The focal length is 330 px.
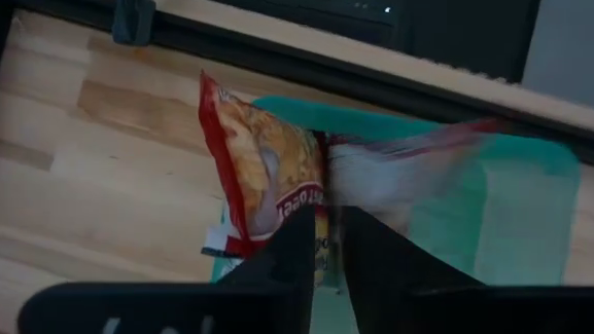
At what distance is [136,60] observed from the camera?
9.29 inches

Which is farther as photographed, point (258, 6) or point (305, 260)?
point (258, 6)

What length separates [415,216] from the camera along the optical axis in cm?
23.8

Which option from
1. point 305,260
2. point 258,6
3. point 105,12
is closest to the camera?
point 305,260

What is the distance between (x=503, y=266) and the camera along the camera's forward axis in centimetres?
24.0

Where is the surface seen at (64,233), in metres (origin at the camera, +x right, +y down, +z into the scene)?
(-0.164, 0.047, 0.236)

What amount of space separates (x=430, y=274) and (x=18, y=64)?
0.296m

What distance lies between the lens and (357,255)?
0.274ft

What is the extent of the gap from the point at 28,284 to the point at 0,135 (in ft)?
0.351

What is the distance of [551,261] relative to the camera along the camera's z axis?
0.241 meters

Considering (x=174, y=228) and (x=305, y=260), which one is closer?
(x=305, y=260)

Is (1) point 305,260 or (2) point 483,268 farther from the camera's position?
(2) point 483,268

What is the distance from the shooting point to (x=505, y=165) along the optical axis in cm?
23.9

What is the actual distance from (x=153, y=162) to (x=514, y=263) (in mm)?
271

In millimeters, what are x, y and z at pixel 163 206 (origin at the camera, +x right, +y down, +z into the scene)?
(-95, 28, 237)

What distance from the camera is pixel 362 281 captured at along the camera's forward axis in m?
0.081

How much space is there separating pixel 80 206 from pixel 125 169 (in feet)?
0.134

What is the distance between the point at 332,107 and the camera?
23.7cm

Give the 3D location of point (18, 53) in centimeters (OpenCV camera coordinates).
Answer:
(-19.7, -8.0, 23.4)

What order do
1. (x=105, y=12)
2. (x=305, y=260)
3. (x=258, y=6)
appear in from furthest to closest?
(x=258, y=6) → (x=105, y=12) → (x=305, y=260)

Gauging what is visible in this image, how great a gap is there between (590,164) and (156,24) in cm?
32.4

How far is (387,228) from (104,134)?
0.729 feet

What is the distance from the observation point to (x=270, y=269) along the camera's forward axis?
6.4 cm
